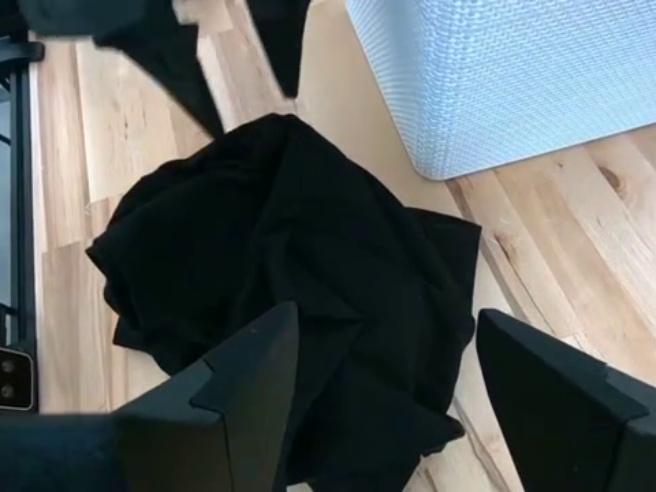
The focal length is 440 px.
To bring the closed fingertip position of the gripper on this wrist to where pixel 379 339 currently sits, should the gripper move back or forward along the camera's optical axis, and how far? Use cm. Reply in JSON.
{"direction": "forward", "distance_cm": 19.9}

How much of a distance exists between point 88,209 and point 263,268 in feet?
0.715

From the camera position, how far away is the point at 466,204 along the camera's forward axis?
14.87 inches

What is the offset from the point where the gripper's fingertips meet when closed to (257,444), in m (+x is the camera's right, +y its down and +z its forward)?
(-0.028, 0.014, -0.034)

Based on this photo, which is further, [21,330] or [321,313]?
[21,330]

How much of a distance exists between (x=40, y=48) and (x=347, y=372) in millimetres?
509

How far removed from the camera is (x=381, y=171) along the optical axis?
402 millimetres

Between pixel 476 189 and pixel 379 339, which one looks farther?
pixel 476 189

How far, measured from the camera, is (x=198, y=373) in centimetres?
7.1

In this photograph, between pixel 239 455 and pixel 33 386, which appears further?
pixel 33 386

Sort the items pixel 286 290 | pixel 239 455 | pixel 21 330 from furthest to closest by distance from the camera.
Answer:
pixel 21 330 > pixel 286 290 > pixel 239 455

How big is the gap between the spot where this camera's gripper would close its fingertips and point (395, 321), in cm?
20.8

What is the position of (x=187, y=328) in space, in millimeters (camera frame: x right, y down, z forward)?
(-101, 60, 325)

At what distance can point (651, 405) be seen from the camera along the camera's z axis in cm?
6.0

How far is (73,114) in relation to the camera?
47.3 cm

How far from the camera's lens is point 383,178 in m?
0.399

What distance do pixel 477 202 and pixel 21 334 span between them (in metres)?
0.395

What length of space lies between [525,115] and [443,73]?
0.315 feet

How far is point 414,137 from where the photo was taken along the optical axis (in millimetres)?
360

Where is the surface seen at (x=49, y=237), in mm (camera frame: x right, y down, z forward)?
(-250, -8, 410)

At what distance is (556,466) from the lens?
0.072 m

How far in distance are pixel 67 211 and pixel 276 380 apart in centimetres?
41.3

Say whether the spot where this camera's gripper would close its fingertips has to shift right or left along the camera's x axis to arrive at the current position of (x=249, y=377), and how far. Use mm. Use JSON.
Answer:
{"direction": "left", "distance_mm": 28}

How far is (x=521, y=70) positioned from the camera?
11.00 inches

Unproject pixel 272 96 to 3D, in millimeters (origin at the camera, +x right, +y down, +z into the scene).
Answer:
(-56, -152, 455)

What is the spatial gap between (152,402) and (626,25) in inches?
13.08

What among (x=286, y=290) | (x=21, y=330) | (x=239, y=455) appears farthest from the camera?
(x=21, y=330)
